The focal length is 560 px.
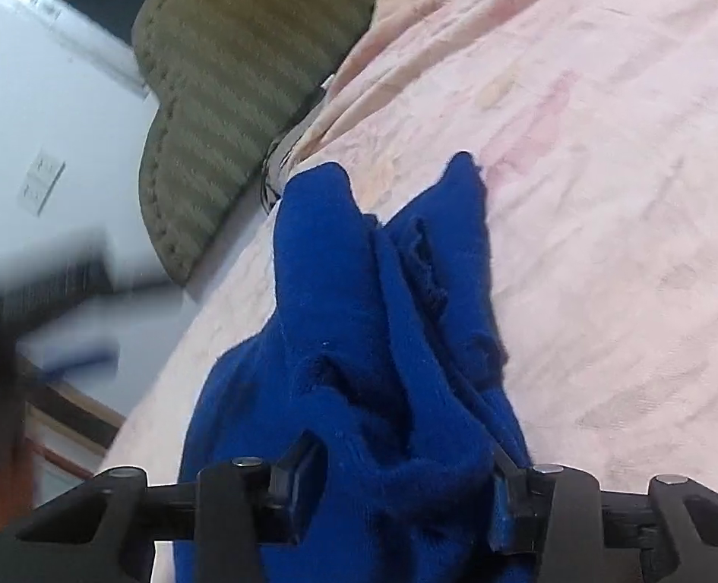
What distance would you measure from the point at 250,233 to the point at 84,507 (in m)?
1.529

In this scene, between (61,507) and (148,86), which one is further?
(148,86)

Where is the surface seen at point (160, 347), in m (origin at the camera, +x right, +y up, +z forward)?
(-0.590, -0.162, 1.611)

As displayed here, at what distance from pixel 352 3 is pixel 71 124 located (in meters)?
0.860

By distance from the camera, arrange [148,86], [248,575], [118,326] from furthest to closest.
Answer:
[118,326] > [148,86] > [248,575]

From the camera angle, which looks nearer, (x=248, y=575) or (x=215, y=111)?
(x=248, y=575)

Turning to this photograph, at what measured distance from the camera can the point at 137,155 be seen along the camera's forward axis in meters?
1.476

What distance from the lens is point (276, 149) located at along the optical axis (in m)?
1.391

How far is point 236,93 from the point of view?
144.5 cm

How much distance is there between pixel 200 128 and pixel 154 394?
1003 millimetres

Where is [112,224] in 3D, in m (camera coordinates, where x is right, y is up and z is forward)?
(-0.703, 0.192, 1.501)

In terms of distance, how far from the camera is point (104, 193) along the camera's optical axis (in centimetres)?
147.9

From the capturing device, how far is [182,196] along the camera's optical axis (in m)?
1.490

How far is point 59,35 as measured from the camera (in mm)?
1365

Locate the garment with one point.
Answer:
[387,323]

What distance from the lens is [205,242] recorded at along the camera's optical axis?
1.530m

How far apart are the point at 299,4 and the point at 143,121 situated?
21.12 inches

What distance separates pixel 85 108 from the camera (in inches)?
56.05
